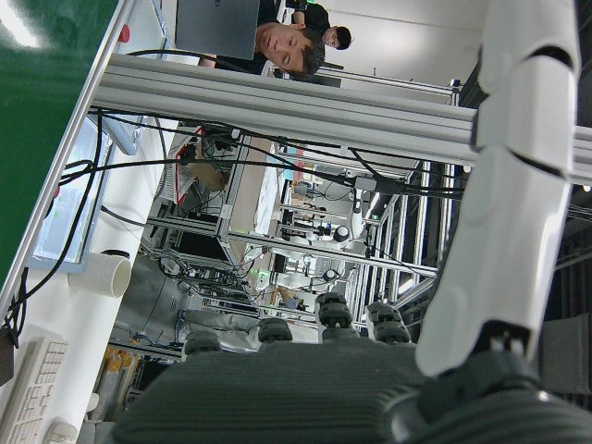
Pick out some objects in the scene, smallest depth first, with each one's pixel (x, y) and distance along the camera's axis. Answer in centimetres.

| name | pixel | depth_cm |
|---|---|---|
| white keyboard | [29, 401] | 74.9 |
| white paper roll | [108, 275] | 84.6 |

